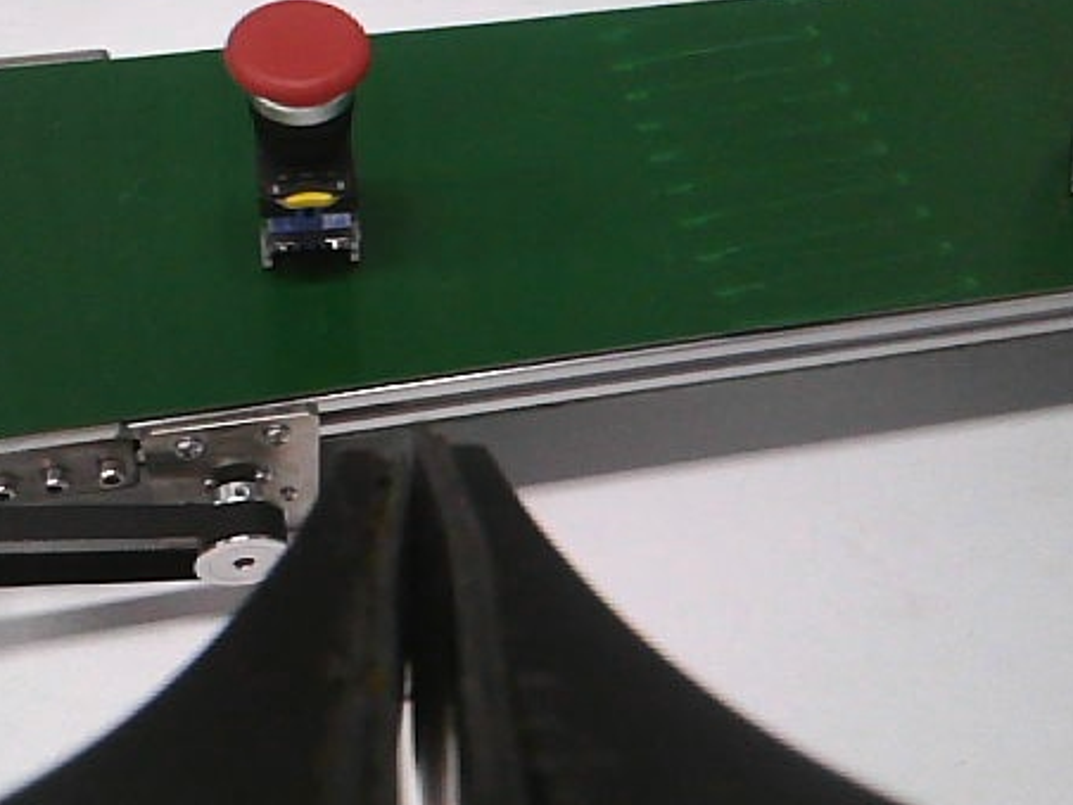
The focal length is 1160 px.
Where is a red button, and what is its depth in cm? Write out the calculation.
Position in the image: (295, 51)
Edge pixels: (224, 53), (369, 53)
Apparent size = 369 - 224 = 145 px
Actual size ≈ 3.7 cm
Distance from the camera = focal length × actual size / apparent size = 1160 × 3.7 / 145 = 29.6 cm
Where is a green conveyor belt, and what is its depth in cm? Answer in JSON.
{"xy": [665, 174], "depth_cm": 38.2}
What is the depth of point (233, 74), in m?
0.301
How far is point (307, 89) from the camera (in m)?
0.297
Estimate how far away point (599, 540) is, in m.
0.375
